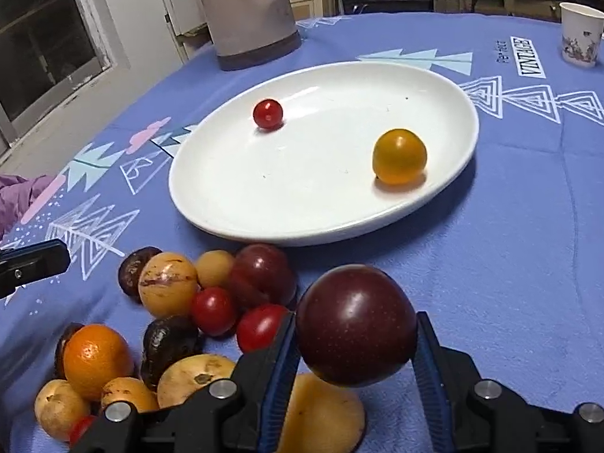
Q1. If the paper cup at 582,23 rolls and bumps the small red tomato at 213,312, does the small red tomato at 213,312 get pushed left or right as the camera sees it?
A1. Left.

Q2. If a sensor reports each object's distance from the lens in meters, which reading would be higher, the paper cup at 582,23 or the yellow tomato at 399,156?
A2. The paper cup.

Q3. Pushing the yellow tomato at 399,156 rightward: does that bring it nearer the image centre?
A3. No.

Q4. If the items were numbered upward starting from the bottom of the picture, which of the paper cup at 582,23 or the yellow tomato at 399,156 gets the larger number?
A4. The paper cup.

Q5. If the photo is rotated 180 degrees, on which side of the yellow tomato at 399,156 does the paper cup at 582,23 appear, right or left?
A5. Left.

